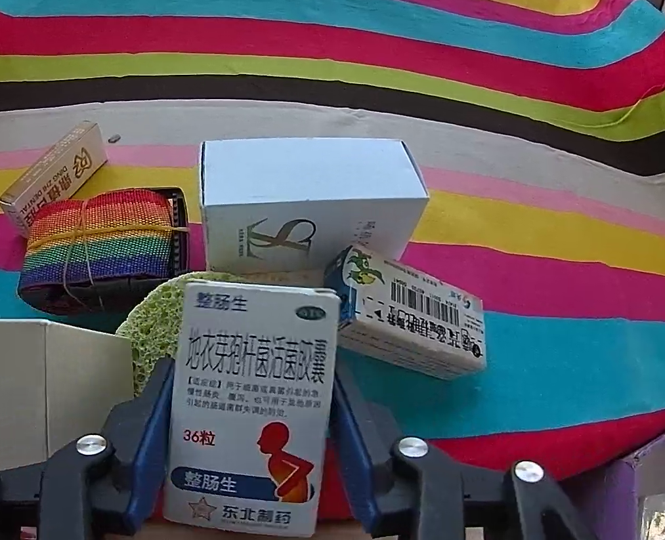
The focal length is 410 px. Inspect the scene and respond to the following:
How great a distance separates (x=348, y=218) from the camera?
0.474 ft

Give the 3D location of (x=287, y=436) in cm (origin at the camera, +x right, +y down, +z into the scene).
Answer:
(-1.0, 4.1, 9.3)

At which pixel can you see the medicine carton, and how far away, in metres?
[254, 407], 0.094 metres

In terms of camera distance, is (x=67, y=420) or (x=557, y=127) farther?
(x=557, y=127)

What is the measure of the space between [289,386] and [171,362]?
3.4 cm

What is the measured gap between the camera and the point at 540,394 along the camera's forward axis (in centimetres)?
17.8

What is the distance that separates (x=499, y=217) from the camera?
0.246m

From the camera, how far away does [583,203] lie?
0.904 ft

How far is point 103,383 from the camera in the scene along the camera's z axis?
0.360 feet

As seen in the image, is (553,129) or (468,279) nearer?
(468,279)

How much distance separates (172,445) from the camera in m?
0.088

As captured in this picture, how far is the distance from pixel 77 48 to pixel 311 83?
24.3 centimetres

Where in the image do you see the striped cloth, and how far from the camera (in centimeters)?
(322, 26), 36.7 centimeters

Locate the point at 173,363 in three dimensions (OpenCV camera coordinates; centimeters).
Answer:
(-4.3, 2.6, 10.3)

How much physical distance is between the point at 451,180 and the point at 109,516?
0.258 meters

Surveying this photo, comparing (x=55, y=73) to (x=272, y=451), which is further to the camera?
(x=55, y=73)

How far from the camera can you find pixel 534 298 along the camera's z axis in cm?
21.2

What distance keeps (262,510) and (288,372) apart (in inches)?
1.45

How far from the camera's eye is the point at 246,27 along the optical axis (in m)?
0.349
